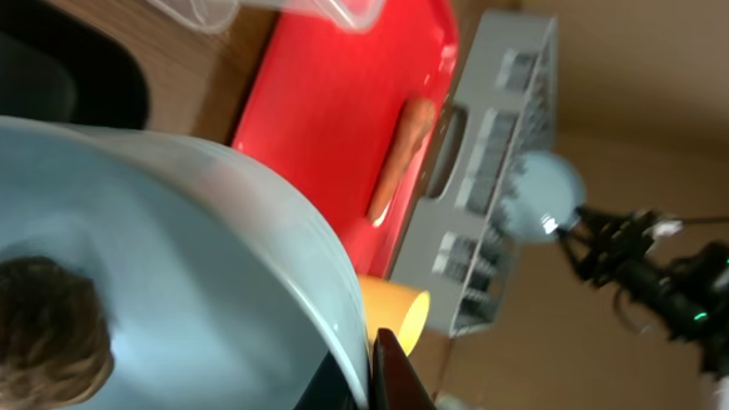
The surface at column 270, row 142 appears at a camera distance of 293 millimeters.
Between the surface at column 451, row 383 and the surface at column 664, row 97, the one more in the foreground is the surface at column 664, row 97.
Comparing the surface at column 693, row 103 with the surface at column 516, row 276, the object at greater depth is the surface at column 516, row 276.
